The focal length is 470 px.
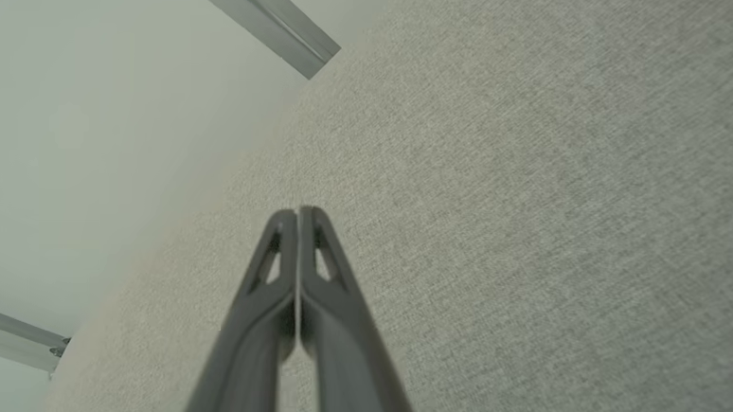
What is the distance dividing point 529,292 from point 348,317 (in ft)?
0.417

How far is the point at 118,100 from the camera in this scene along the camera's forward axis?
0.725 metres

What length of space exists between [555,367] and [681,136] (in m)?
0.089

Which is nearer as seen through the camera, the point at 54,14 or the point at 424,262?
the point at 424,262

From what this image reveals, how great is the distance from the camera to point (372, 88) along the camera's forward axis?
333mm

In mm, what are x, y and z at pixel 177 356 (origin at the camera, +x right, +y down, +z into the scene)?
(-141, 114, 336)

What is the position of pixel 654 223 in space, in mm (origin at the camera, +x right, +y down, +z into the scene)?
(93, 5, 170)

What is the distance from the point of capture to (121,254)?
0.961 m

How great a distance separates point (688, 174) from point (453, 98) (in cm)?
12.0

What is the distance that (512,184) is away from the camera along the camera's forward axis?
21.2 cm

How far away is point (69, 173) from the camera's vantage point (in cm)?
80.4

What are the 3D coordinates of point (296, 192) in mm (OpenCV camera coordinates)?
(-49, -9, 329)

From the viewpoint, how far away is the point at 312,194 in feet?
1.026

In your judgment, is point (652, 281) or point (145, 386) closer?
point (652, 281)

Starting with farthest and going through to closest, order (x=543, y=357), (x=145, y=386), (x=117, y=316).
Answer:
(x=117, y=316)
(x=145, y=386)
(x=543, y=357)

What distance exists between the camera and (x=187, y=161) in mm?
827

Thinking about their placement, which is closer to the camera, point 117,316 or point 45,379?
point 117,316

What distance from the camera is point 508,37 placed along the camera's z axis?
0.854ft

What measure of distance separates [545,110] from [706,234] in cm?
8.2

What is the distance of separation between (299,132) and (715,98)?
27.0 centimetres

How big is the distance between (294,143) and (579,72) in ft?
0.718

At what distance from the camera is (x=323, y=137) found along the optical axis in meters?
0.344

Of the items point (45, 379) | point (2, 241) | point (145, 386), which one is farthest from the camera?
point (45, 379)
